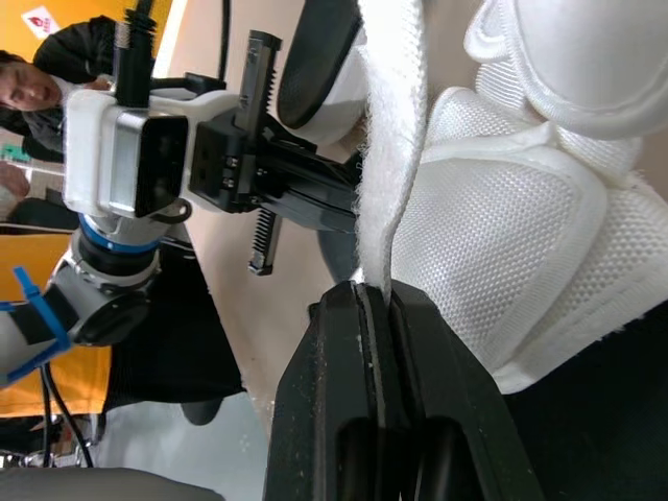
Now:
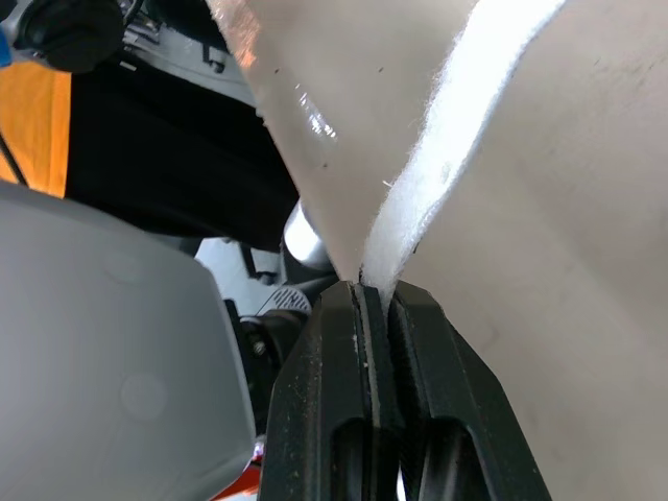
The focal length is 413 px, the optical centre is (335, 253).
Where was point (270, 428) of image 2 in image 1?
on the gripper
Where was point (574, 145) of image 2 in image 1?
hidden
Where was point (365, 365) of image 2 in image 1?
on the gripper
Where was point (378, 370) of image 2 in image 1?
on the gripper
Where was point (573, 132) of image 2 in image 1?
hidden
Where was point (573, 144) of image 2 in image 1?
hidden
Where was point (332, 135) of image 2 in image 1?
hidden
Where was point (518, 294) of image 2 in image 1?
out of view
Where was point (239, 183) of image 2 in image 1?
hidden
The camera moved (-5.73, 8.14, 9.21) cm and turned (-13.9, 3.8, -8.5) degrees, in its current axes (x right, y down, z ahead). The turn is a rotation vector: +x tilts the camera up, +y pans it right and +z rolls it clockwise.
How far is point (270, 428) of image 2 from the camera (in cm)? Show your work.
Match in image 1: it moves with the camera, so can't triangulate
Estimated depth ≈ 5.9 cm
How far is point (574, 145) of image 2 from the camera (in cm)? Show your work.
Match in image 1: hidden, so can't triangulate
Estimated depth ≈ 11.0 cm
